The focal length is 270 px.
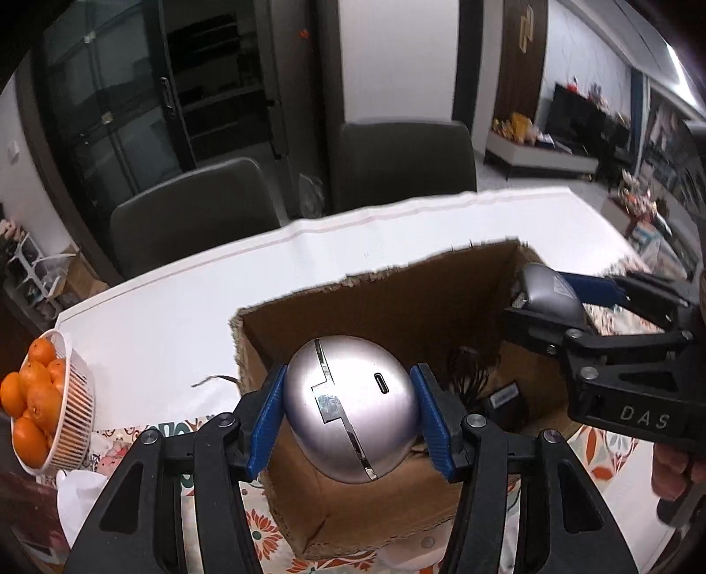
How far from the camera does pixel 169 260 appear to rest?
1.512ft

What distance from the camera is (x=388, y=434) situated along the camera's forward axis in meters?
0.084

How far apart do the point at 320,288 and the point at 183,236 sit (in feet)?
1.434

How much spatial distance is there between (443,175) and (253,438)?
0.723 metres

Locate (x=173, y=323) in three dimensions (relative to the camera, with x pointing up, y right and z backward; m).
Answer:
(-0.035, -0.260, -0.339)

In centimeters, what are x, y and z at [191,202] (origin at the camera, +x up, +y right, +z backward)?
(18.7, -30.3, -43.2)

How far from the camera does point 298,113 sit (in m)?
1.123

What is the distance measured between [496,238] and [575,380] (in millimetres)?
425

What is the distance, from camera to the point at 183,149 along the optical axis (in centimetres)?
95.2

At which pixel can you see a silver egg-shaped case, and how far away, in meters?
(351, 406), 0.087 meters

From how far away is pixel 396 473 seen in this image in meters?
0.216

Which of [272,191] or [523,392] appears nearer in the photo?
[523,392]

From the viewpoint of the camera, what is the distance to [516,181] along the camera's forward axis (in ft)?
6.757

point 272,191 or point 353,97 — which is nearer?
point 353,97

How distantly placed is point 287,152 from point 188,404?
1.407 metres

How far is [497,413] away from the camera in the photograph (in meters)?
0.213

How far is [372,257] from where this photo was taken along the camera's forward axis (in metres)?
0.402

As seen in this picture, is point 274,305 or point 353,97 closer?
point 274,305
